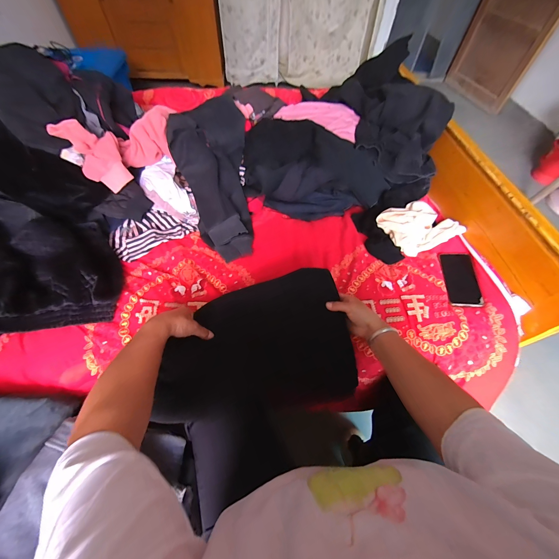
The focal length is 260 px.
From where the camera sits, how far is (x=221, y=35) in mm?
1954

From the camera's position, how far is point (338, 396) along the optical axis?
21.84 inches

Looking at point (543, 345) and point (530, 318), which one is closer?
point (530, 318)

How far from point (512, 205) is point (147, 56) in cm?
263.8

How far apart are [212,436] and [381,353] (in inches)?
13.97

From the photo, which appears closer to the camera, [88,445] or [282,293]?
[88,445]

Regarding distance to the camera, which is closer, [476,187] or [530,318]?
[530,318]

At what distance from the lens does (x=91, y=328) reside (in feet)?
1.854

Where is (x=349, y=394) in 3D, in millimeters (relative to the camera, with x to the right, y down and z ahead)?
(151, 248, 551)

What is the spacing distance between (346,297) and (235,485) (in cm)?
41.8

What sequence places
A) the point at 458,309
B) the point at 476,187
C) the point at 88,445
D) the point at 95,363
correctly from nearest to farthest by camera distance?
the point at 88,445 → the point at 95,363 → the point at 458,309 → the point at 476,187

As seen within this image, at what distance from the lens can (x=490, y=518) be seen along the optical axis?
0.205 meters

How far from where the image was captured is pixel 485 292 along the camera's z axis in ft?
2.008

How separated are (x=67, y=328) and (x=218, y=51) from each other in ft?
7.943

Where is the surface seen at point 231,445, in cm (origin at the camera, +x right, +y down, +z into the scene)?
(-9.2, 32.1, 49.3)

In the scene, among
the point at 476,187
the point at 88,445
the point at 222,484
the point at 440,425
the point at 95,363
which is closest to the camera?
the point at 88,445

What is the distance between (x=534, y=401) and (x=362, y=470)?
126.5 centimetres

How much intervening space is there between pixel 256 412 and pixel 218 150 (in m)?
0.768

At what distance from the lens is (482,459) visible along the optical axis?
0.271 metres

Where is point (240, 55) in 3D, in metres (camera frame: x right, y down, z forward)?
(-0.313, -1.797, 2.043)

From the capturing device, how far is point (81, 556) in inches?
6.73

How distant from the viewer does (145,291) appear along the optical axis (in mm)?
631

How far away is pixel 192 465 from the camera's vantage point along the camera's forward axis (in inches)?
18.48
